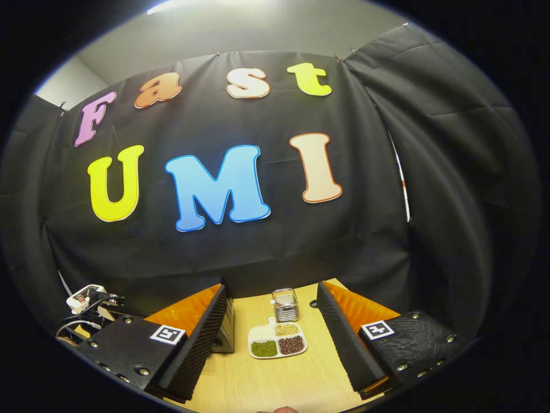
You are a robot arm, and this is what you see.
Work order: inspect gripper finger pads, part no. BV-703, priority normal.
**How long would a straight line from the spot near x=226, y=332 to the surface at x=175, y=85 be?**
~103.6 centimeters

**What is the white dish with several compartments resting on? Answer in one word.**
Table

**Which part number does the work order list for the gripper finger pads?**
The work order lists part number BV-703.

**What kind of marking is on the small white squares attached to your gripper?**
They carry black square marker patterns, like printed tracking tags.

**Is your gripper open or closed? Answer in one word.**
Open

